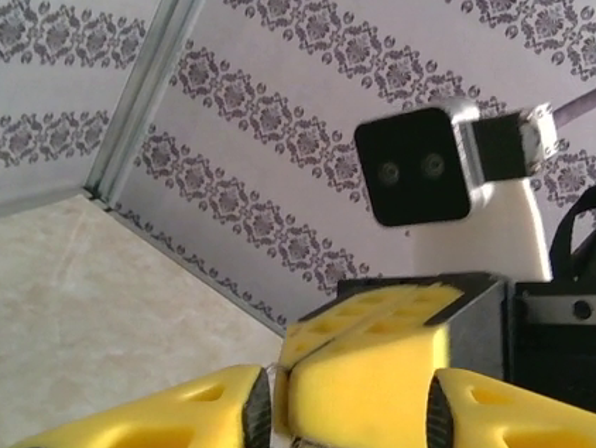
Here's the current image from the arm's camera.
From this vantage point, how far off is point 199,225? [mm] It's about 813 millimetres away.
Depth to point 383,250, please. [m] Roughly 0.723 metres.
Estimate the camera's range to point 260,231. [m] Estimated at 0.780 metres.
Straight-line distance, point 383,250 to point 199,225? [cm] ~26.9 centimetres
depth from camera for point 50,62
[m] It's about 0.627 metres away.
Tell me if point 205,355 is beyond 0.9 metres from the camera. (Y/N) N
